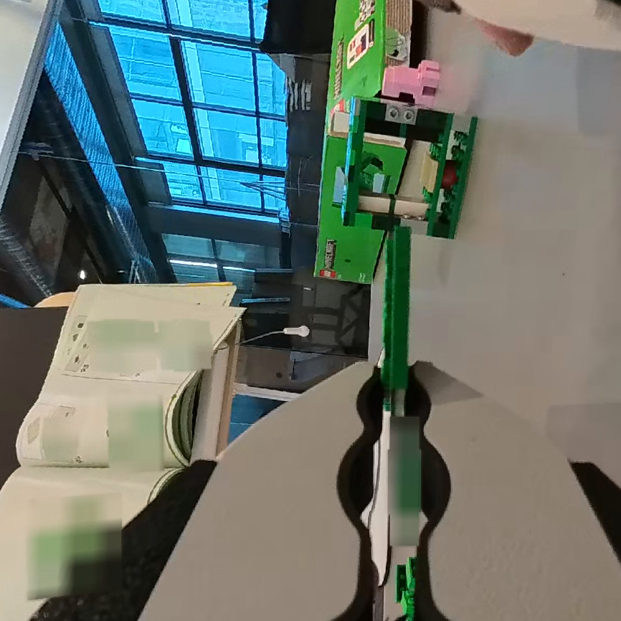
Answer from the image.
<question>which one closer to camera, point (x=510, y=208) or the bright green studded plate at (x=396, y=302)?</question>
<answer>bright green studded plate at (x=396, y=302)</answer>
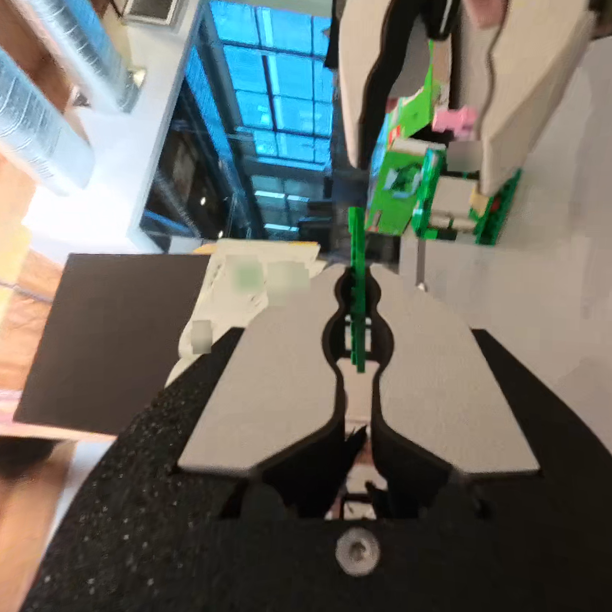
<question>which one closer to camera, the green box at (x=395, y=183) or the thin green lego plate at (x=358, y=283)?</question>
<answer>thin green lego plate</answer>
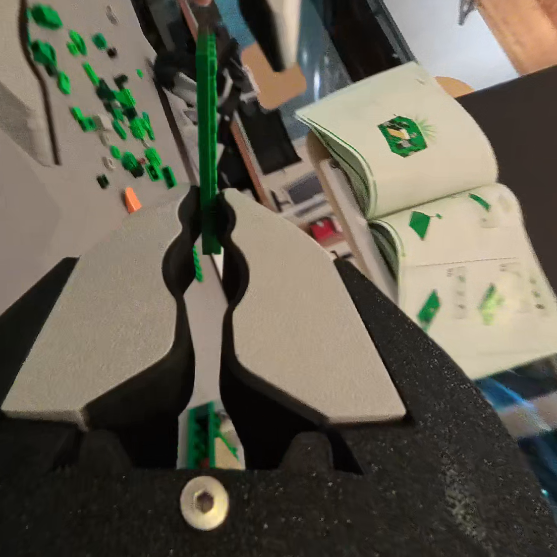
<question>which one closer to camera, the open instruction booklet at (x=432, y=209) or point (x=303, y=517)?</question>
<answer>point (x=303, y=517)</answer>
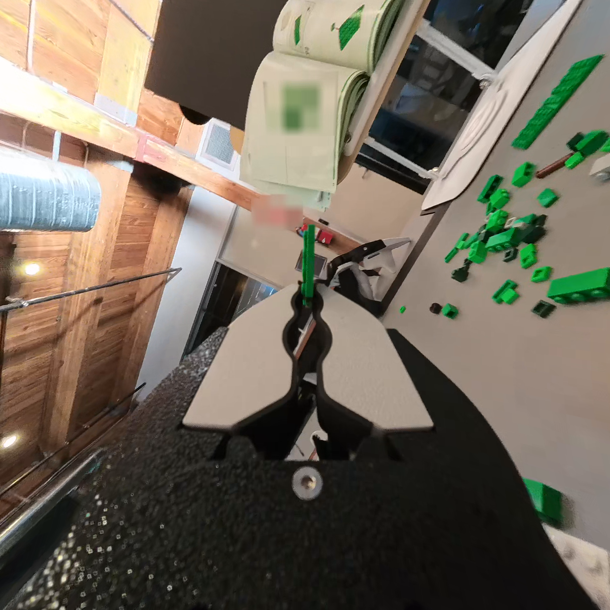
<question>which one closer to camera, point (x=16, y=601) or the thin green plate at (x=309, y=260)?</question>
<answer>thin green plate at (x=309, y=260)</answer>
